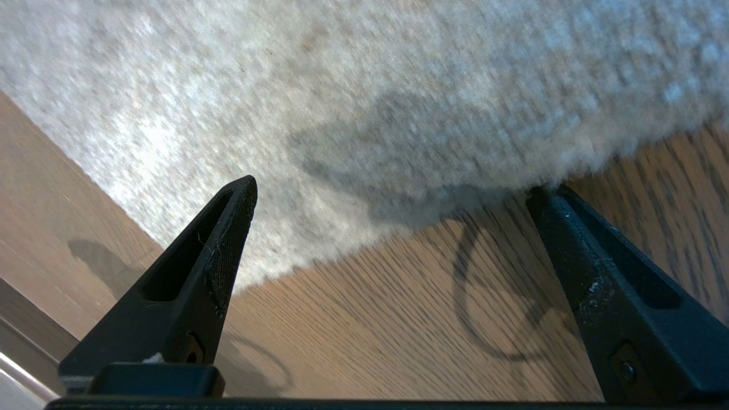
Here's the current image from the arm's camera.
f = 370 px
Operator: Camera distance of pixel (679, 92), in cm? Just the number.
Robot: 8.8
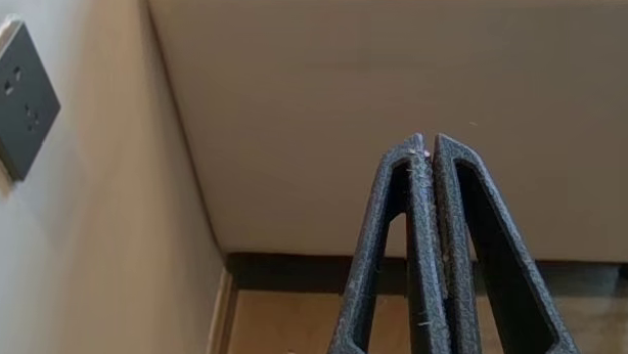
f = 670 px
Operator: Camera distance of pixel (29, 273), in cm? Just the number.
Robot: 53.2
